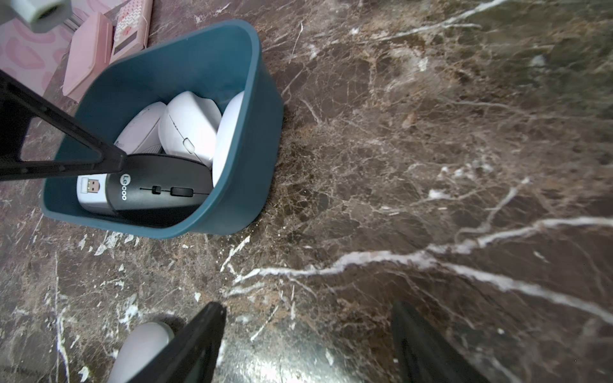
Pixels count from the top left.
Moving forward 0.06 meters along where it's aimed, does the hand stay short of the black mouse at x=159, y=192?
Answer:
yes
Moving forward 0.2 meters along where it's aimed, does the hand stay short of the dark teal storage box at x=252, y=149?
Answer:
no
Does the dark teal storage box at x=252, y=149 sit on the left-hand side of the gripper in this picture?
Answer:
yes
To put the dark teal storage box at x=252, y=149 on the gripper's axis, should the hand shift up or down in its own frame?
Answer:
It's up.
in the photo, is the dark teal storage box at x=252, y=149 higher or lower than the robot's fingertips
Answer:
The dark teal storage box at x=252, y=149 is higher in the photo.
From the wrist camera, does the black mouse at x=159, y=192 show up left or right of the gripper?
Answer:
Left, no doubt.
